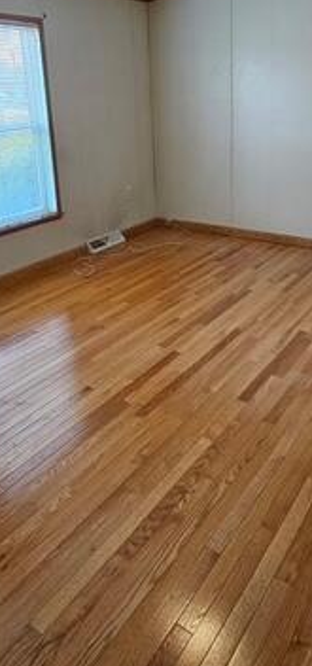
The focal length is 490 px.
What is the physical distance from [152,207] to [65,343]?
8.59 ft

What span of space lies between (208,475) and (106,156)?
10.7ft

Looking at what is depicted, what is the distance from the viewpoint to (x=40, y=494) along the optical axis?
187 centimetres

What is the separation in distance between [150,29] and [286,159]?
6.19 feet

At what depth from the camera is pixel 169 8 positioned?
4096 mm

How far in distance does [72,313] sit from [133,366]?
85cm

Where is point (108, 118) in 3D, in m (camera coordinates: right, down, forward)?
(-0.43, -1.94, 4.19)

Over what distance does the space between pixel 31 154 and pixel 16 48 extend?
0.77 meters

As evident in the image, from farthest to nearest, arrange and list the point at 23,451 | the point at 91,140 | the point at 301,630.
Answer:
the point at 91,140 > the point at 23,451 > the point at 301,630

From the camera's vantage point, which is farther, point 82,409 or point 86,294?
point 86,294

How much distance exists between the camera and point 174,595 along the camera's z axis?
59.3 inches

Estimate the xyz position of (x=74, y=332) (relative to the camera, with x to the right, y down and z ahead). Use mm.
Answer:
(-482, -30, 3008)

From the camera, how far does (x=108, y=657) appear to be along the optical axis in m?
1.38

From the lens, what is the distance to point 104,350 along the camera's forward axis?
9.04 ft

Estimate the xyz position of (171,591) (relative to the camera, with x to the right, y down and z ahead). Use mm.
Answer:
(46, 690, 1517)

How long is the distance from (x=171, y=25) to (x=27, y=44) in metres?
1.53

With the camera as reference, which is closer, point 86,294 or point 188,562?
point 188,562

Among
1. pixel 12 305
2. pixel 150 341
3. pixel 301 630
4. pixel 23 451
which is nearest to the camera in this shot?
pixel 301 630

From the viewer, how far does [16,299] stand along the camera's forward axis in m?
3.53

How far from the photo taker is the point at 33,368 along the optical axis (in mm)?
2664

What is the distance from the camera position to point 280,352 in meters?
2.60

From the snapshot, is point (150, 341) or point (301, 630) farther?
point (150, 341)

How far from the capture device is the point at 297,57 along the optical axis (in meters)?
3.59
